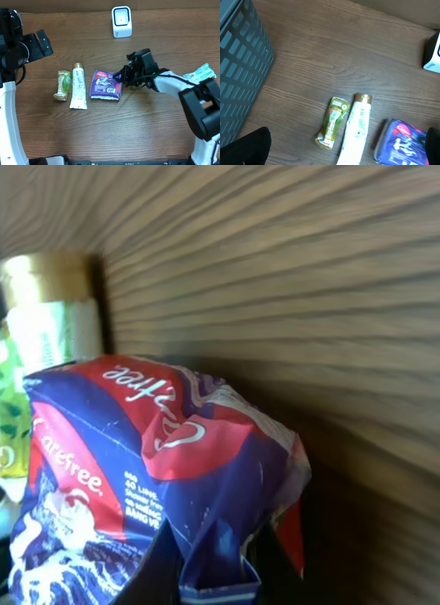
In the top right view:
Question: lateral delta fingertips to the slatted grey basket at x=226, y=59
Answer: Left 19.0 centimetres

Question: How far must I push the gripper forward so the fingertips line up with the slatted grey basket at x=226, y=59?
Answer: 15.5 centimetres

